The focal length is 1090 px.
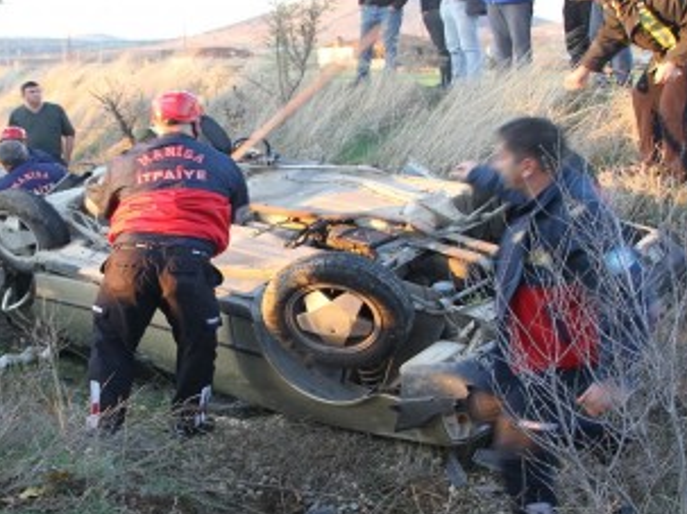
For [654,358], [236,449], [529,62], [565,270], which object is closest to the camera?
[654,358]

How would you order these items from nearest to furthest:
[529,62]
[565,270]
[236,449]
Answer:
[565,270] < [236,449] < [529,62]

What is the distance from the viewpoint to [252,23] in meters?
14.2

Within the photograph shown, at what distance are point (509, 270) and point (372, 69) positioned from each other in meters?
8.65

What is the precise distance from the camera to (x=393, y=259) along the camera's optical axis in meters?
5.46

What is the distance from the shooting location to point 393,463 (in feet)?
16.3

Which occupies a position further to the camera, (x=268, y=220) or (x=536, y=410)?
(x=268, y=220)

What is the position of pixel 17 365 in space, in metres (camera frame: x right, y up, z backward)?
(-1.88, -0.63, -6.14)

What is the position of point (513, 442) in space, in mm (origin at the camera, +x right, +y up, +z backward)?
(617, -679, -4022)

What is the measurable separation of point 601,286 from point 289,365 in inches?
75.6

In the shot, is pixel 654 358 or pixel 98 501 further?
pixel 98 501

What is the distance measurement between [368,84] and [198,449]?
22.5 ft

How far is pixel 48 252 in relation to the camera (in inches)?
247

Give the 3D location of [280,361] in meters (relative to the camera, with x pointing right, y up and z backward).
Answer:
(-0.30, -0.50, -5.18)

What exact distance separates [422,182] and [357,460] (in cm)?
228

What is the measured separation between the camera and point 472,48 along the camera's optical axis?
11.0 m

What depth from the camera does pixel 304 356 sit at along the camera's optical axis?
197 inches

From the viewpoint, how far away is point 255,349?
17.4 ft

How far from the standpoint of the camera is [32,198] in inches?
252

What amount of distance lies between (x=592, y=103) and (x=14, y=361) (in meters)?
4.96

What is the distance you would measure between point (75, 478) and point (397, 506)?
1340 millimetres

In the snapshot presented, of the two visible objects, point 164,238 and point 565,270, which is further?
point 164,238

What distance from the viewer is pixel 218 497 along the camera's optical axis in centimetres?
445
